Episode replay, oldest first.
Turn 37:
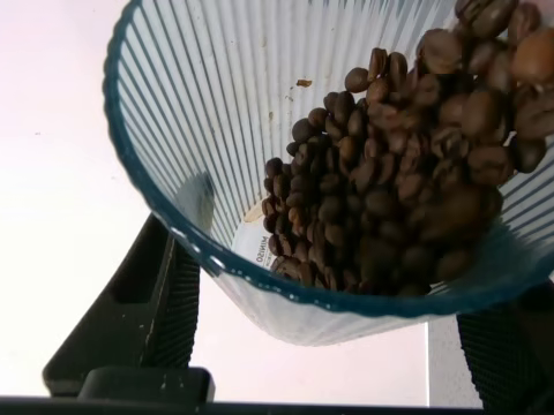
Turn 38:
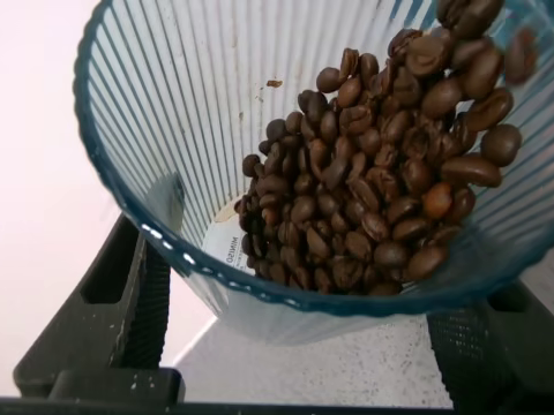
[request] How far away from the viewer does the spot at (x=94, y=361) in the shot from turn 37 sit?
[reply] About 6.9 cm.
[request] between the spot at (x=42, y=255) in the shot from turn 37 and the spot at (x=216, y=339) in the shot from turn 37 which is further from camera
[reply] The spot at (x=216, y=339) in the shot from turn 37.
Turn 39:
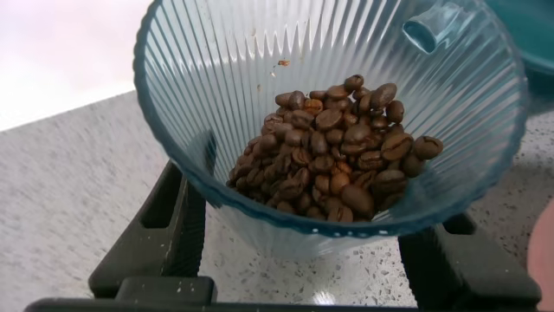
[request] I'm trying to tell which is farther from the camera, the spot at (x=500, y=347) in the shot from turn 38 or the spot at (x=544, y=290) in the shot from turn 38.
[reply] The spot at (x=544, y=290) in the shot from turn 38.
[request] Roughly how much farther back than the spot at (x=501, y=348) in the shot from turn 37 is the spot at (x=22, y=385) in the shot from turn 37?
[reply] About 40.4 cm.
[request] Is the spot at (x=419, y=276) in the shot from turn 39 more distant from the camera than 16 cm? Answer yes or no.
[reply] No.
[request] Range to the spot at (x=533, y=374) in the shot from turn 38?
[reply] About 7.2 cm.
